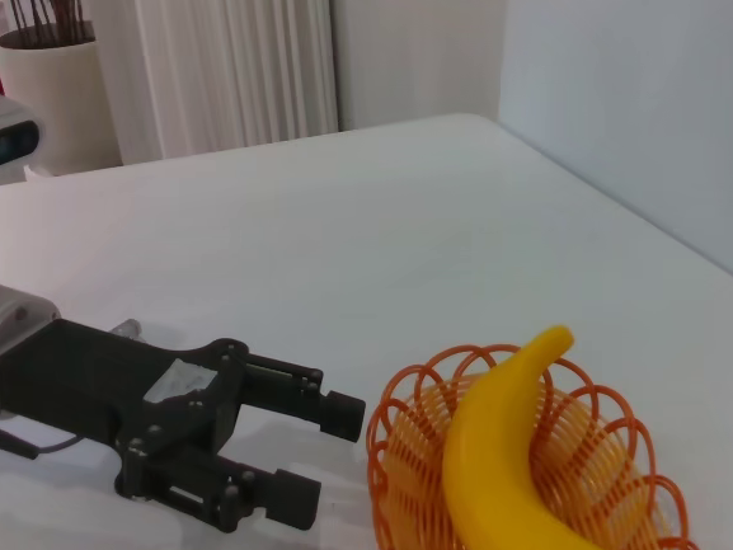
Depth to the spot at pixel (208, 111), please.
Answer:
About 119.7cm
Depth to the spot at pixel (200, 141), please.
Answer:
About 121.4cm
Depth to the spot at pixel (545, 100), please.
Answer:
About 72.4cm
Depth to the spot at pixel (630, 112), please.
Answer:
About 60.1cm
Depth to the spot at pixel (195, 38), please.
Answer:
About 112.8cm
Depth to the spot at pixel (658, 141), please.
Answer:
About 57.7cm
